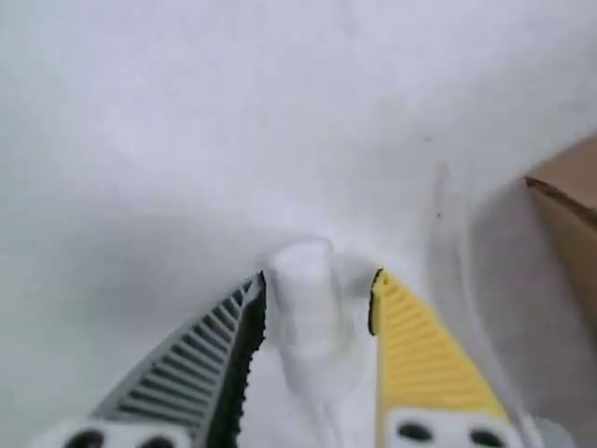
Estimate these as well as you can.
Q1. Compute the norm of the vector from the surface at column 33, row 264 to the surface at column 118, row 143. [cm] Reply in plain English.
A1. Around 4 centimeters.

Q2. How far is the surface at column 529, row 161 from where the picture was taken (cm)? Reply in plain English.
A2. That's 11 centimeters.

Q3. Is it more than 7 centimeters from the camera to the surface at column 84, row 233? Return a boolean.
A3. true

Q4. Not the pixel distance, the real one: how far is the surface at column 529, row 161 from the surface at column 576, row 315 (cm)? Reply in plain English.
A4. About 6 centimeters, straight-line.

Q5. From the camera, how far is the surface at column 118, row 143 (cm)? Reply in plain English.
A5. 11 centimeters.

Q6. does the surface at column 194, row 105 sit closer to the lens than the surface at column 576, row 315 does
Return a boolean.
A6. true

